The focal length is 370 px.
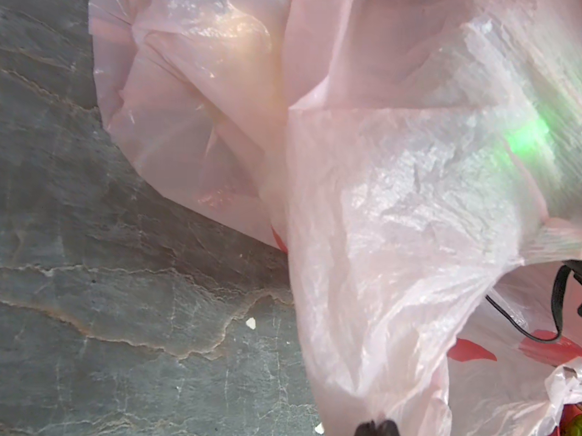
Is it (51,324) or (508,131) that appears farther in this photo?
(51,324)

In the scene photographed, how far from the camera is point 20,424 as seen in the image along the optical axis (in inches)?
6.85

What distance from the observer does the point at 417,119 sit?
100mm

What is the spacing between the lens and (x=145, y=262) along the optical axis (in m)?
0.211

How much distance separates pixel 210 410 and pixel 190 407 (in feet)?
0.035

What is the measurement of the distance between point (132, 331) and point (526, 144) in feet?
0.625

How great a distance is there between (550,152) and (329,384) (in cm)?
9.4

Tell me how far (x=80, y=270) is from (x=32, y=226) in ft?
0.084

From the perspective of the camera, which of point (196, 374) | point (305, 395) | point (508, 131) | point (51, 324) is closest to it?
point (508, 131)

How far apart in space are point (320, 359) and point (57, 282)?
141mm

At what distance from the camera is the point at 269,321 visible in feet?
0.776

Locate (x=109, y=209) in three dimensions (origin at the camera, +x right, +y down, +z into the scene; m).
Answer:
(-0.085, -0.003, 0.209)

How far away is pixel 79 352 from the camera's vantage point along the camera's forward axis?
189mm

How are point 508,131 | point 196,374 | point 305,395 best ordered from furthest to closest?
point 305,395
point 196,374
point 508,131

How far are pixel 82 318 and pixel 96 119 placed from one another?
0.092 m

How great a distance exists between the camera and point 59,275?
0.193m

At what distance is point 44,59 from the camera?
0.692 feet

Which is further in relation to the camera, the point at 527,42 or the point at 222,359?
the point at 222,359

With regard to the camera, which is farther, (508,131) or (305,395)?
(305,395)

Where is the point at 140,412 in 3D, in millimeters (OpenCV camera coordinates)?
(-68, 87, 194)

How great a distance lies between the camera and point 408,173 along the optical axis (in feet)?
0.332

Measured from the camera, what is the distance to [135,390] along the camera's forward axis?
19.5 centimetres

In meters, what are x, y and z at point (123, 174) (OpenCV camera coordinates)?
(-0.081, -0.020, 0.216)
